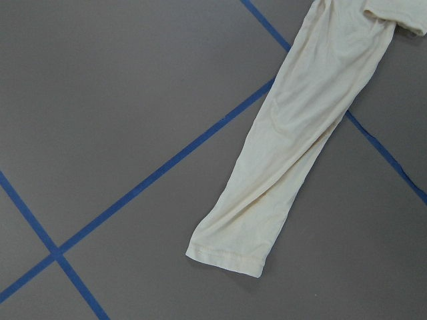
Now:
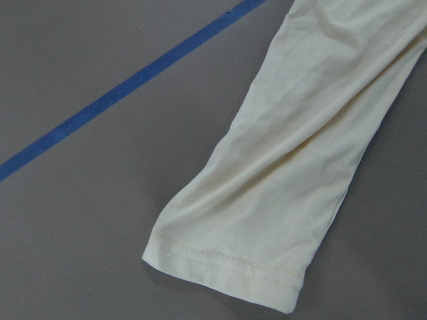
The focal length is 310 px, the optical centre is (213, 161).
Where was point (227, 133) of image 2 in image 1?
[224, 189]
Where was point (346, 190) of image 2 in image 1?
[286, 216]
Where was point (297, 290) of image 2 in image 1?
[262, 266]
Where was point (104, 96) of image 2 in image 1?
[158, 170]
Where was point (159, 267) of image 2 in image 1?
[194, 258]
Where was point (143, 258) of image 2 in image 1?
[186, 254]
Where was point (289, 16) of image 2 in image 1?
[256, 120]
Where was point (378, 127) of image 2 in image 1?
[302, 182]
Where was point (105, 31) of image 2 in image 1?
[156, 132]
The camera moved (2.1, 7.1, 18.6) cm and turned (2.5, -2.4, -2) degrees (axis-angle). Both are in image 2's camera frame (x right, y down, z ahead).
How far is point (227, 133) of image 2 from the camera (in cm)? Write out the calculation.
Match in image 1: (224, 189)
Lens distortion: small
With the camera's turn undone = (224, 189) rotated by (-2.5, 2.4, 2) degrees = (236, 203)
Shift in y = 203 - 133 = 70 px
Pixels from centre = 203 - 161 = 42 px
Depth = (focal length * move down - pixels from centre * move ahead) / shift = (310 * 7.1 - 42 * 18.6) / 70 = (2201 - 781.2) / 70 = 1419.8 / 70 = 20.3 cm
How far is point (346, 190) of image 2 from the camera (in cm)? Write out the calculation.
Match in image 1: (286, 216)
Lens distortion: small
With the camera's turn undone = (286, 216) rotated by (-2.5, 2.4, 2) degrees = (298, 234)
Shift in x = 298 - 346 = -48 px
Pixels from centre = 298 - 213 = 85 px
Depth = (focal length * move right - pixels from centre * move ahead) / shift = (310 * 2.1 - 85 * 18.6) / (-48) = (651 - 1581) / (-48) = -930 / (-48) = 19.4 cm
